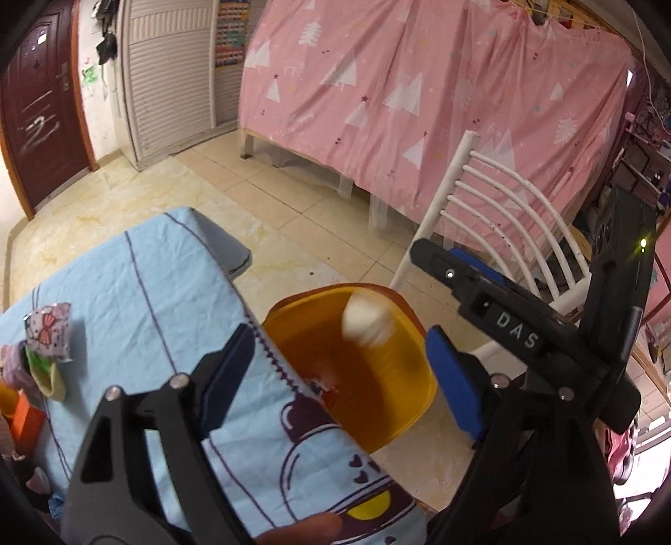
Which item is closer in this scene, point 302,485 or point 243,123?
point 302,485

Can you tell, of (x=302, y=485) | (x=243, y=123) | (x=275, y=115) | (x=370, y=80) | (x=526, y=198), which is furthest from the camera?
(x=243, y=123)

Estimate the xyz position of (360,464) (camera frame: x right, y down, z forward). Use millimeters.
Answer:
(15, 141, 142)

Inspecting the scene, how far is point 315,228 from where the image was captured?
137.8 cm

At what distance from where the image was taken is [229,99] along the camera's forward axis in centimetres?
181.8

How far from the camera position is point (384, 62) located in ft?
3.078

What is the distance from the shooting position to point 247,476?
0.118 meters

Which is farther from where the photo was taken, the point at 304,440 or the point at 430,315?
the point at 430,315

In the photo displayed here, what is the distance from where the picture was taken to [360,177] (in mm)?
1272

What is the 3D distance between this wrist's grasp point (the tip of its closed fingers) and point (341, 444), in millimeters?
95

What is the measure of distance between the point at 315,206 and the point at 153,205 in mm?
1041

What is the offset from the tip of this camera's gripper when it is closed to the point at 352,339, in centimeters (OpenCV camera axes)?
(2.3, 9.0, 29.2)

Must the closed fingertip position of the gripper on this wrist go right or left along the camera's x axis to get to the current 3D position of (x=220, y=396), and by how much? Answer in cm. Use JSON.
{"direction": "left", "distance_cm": 4.0}

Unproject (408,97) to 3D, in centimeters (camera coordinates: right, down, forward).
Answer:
(32.0, -77.9, 98.4)

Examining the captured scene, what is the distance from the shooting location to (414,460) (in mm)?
717

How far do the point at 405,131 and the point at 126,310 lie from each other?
1214 mm

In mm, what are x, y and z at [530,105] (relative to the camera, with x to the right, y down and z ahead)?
(848, -710, 738)

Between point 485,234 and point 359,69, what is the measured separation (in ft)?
3.295

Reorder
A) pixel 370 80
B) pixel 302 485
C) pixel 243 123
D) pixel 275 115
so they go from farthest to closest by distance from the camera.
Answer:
pixel 243 123, pixel 275 115, pixel 370 80, pixel 302 485

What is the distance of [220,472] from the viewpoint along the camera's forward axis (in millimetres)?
114

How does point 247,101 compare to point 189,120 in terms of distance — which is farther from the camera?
point 189,120

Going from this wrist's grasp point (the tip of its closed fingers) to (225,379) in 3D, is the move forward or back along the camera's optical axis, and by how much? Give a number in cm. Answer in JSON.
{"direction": "back", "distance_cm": 5.3}

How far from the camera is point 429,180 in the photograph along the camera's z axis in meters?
1.111

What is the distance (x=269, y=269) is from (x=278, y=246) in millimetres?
147

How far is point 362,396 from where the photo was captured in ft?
1.354

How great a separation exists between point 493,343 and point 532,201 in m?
0.893

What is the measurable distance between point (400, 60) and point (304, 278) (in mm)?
1142
